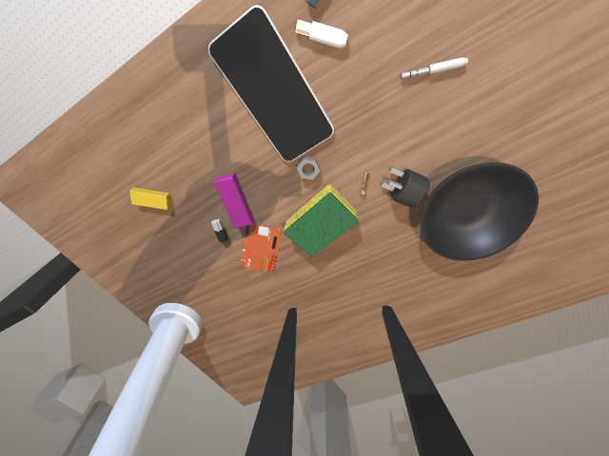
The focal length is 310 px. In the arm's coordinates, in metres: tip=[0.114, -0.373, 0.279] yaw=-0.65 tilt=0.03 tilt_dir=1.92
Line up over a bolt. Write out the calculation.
Bolt: at (363, 189)
Spot straight below the gripper: (325, 141)
Gap right in the image: about 0.049 m
Gap up in the image: about -0.064 m
Image right, in the arm's axes = (cos(yaw), sin(yaw)) = (cos(-0.65), sin(-0.65)) = (0.796, -0.605)
Image up, in the arm's axes = (-sin(yaw), cos(yaw)) = (0.605, 0.796)
Move = gap right * image right + gap up * image up = 0.049 * (0.796, -0.605) + (-0.064) * (0.605, 0.796) = (0.000, -0.081) m
Target = tip + move = (0.114, -0.373) + (0.000, -0.081) = (0.114, -0.454) m
Length of the move = sqrt(0.000^2 + (-0.081)^2) = 0.081 m
Lined up already (within 0.02 m)? 0.081 >= 0.02, so no
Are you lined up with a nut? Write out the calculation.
Nut: at (308, 174)
Spot straight below the gripper: (325, 141)
Gap right in the image: about -0.023 m
Gap up in the image: about -0.040 m
Image right, in the arm's axes = (cos(yaw), sin(yaw)) = (cos(-0.65), sin(-0.65)) = (0.796, -0.605)
Image up, in the arm's axes = (-sin(yaw), cos(yaw)) = (0.605, 0.796)
Move = gap right * image right + gap up * image up = -0.023 * (0.796, -0.605) + (-0.040) * (0.605, 0.796) = (-0.043, -0.018) m
Target = tip + move = (0.114, -0.373) + (-0.043, -0.018) = (0.071, -0.391) m
Length of the move = sqrt((-0.043)^2 + (-0.018)^2) = 0.047 m
Lined up (within 0.02 m)? 0.047 >= 0.02, so no
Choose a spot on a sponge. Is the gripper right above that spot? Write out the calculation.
Sponge: at (321, 220)
Spot straight below the gripper: (325, 141)
Gap right in the image: about -0.008 m
Gap up in the image: about -0.095 m
Image right, in the arm's axes = (cos(yaw), sin(yaw)) = (cos(-0.65), sin(-0.65)) = (0.796, -0.605)
Image up, in the arm's axes = (-sin(yaw), cos(yaw)) = (0.605, 0.796)
Move = gap right * image right + gap up * image up = -0.008 * (0.796, -0.605) + (-0.095) * (0.605, 0.796) = (-0.064, -0.071) m
Target = tip + move = (0.114, -0.373) + (-0.064, -0.071) = (0.050, -0.444) m
Length of the move = sqrt((-0.064)^2 + (-0.071)^2) = 0.096 m
Lined up (within 0.02 m)? 0.096 >= 0.02, so no
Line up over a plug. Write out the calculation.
Plug: at (407, 187)
Spot straight below the gripper: (325, 141)
Gap right in the image: about 0.099 m
Gap up in the image: about -0.051 m
Image right, in the arm's axes = (cos(yaw), sin(yaw)) = (cos(-0.65), sin(-0.65)) = (0.796, -0.605)
Image up, in the arm's axes = (-sin(yaw), cos(yaw)) = (0.605, 0.796)
Move = gap right * image right + gap up * image up = 0.099 * (0.796, -0.605) + (-0.051) * (0.605, 0.796) = (0.048, -0.100) m
Target = tip + move = (0.114, -0.373) + (0.048, -0.100) = (0.162, -0.473) m
Length of the move = sqrt(0.048^2 + (-0.100)^2) = 0.111 m
Lined up already (within 0.02 m)? 0.111 >= 0.02, so no
